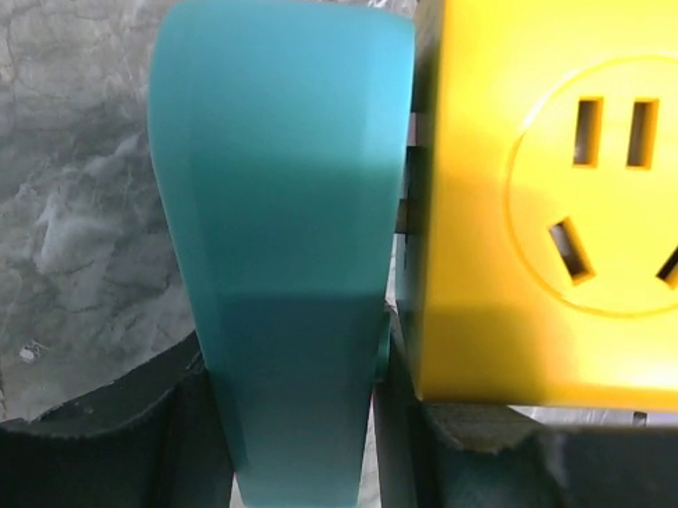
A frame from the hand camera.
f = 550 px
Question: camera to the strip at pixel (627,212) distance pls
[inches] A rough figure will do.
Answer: 3

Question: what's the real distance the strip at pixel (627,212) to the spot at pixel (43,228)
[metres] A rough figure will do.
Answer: 0.14

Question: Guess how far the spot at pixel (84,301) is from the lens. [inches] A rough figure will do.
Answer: 6

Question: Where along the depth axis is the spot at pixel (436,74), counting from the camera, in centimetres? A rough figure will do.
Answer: 7

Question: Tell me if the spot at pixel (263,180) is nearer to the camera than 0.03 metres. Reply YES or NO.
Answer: NO

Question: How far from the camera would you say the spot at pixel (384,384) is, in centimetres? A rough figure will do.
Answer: 10

